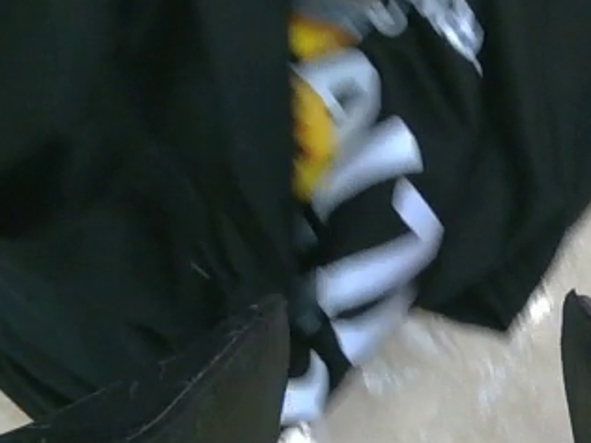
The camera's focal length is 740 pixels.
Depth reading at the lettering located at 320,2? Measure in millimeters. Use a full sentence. As far as I can tell, the lettering located at 320,2 is 223 mm from the camera.
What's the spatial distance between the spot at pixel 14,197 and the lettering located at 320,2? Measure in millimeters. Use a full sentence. From the spot at pixel 14,197 to the lettering located at 320,2 it is 100 mm.
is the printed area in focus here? No, the print looks soft and blurry.
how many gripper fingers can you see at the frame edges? two
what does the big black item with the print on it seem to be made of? It looks like soft fabric.
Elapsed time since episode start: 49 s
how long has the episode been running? It has been running for 49 s.
